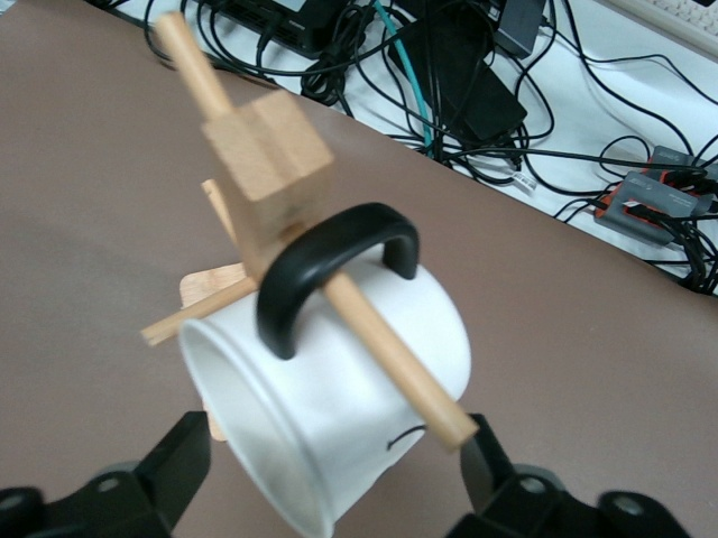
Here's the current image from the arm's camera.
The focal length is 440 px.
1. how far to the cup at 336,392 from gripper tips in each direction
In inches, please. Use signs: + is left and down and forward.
[-0.1, -1.1, -1.0]
